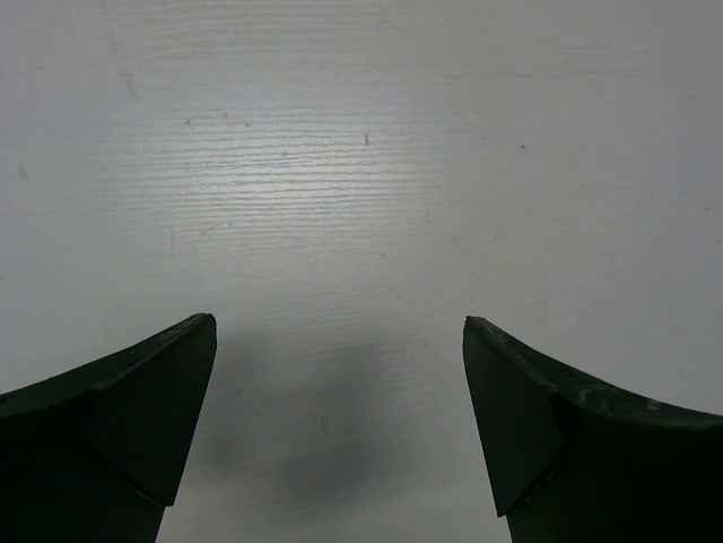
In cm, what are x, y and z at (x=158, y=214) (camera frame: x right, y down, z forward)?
(-9.5, -3.0, 21.6)

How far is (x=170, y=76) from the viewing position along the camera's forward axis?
0.21 meters

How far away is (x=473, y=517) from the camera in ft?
0.82

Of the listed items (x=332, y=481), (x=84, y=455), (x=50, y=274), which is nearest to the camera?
(x=84, y=455)

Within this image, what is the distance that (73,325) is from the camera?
212mm

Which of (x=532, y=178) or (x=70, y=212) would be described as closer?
(x=70, y=212)

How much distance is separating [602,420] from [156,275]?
204 millimetres

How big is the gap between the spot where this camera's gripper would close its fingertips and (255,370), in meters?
0.10

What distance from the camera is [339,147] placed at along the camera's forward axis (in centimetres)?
23.0

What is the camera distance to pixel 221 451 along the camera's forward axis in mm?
225

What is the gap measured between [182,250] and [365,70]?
5.20 inches

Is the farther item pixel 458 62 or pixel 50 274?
pixel 458 62

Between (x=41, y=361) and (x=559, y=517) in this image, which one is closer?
(x=559, y=517)

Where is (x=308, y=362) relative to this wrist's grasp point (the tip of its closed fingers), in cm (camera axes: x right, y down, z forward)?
(-1.8, 2.8, 8.2)

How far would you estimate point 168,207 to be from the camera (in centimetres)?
21.7

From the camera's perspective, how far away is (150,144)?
215mm

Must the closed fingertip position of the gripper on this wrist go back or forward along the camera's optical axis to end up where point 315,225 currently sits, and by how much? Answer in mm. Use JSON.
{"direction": "forward", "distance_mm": 80}

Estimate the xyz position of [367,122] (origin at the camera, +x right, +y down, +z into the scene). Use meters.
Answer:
(0.008, -0.080, 0.233)

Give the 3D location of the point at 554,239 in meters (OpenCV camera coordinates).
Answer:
(0.115, -0.021, 0.253)

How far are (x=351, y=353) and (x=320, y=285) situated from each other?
0.04m

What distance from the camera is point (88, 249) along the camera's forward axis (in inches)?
8.33

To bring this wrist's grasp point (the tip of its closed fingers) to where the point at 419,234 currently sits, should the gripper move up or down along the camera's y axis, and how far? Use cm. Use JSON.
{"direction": "up", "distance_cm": 3.9}

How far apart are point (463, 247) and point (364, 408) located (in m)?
0.10

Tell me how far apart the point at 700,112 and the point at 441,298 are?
200 millimetres

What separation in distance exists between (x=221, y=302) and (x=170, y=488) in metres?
0.12

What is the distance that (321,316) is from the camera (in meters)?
0.23

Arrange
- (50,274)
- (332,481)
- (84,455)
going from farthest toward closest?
(332,481) → (50,274) → (84,455)
